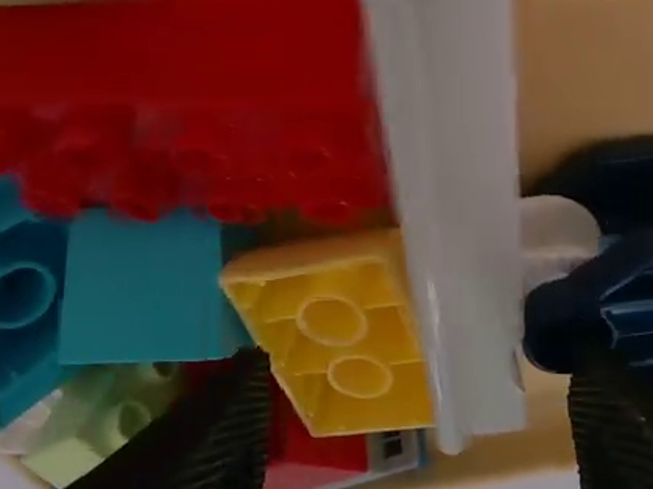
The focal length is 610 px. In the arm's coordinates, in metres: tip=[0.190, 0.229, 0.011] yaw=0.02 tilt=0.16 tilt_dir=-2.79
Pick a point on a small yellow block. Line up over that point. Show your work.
Small yellow block: pixel (337, 327)
Spot straight below the gripper: (424, 370)
Gap right in the image ≈ -0.017 m
Gap up in the image ≈ -0.004 m
Image right, in the arm's axes = (cos(yaw), sin(yaw)) = (cos(0.02), sin(0.02)) = (1.000, 0.020)
Image up, in the arm's axes = (-sin(yaw), cos(yaw)) = (-0.020, 1.000)
Move = gap right × image right + gap up × image up = -0.017 × (1.000, 0.020) + (-0.004) × (-0.020, 1.000) = (-0.017, -0.004) m
Target = tip + move = (0.190, 0.229) + (-0.017, -0.004) = (0.173, 0.225) m
Distance to move = √((-0.017)² + (-0.004)²) = 0.017 m
Lined up already (within 0.02 m)? 0.017 < 0.02, so yes
